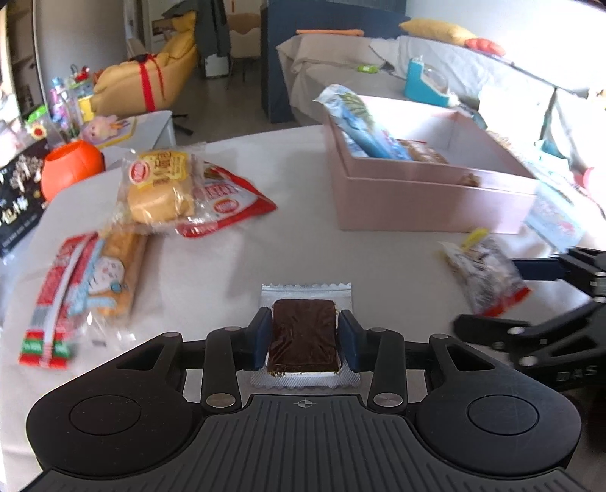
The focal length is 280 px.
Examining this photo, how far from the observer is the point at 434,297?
0.184 m

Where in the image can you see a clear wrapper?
(305, 333)

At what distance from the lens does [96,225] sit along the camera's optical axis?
9.15 inches

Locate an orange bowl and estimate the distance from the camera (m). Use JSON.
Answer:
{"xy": [70, 168], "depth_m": 0.372}

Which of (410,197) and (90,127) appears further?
(90,127)

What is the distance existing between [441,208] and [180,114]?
7.636ft

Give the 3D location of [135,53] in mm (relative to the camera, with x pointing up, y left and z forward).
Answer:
(2625, 2254, 2606)

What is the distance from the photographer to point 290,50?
135.8cm

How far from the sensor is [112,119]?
0.688m

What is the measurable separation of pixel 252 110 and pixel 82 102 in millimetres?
1973

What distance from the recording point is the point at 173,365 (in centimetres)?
7.3

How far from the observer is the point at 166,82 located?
1316 mm

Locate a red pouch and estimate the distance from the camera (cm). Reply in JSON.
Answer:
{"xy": [227, 204], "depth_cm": 22.6}

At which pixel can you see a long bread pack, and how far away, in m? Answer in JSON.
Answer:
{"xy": [87, 280], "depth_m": 0.145}

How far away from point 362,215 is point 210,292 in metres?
0.129

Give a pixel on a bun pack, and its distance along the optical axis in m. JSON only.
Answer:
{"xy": [163, 186], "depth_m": 0.178}

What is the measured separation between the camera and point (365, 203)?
0.215 meters

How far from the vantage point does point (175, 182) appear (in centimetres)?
18.3

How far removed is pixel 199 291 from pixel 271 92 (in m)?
1.833

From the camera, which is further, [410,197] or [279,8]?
[279,8]

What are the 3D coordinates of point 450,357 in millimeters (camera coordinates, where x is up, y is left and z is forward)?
(-36, -49, 80)
